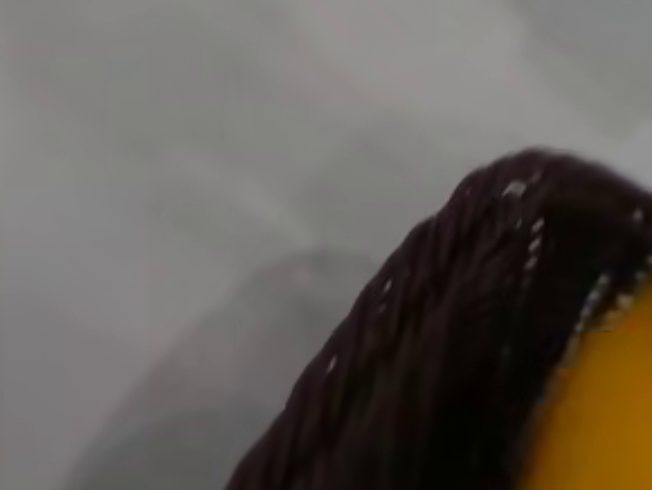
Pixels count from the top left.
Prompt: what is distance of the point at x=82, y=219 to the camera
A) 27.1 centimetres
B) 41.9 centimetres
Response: B)

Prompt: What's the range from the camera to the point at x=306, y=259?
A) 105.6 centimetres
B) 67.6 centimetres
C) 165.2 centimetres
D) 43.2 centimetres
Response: D)

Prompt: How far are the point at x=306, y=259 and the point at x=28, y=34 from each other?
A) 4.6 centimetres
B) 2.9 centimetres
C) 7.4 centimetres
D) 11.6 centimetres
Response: D)

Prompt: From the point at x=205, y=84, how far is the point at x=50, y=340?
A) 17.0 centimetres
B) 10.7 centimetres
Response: B)

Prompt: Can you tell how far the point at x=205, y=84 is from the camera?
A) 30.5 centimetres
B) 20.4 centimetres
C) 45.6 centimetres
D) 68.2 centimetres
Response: C)

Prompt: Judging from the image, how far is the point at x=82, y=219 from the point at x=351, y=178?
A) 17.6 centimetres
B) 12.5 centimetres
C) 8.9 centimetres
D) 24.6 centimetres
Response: C)

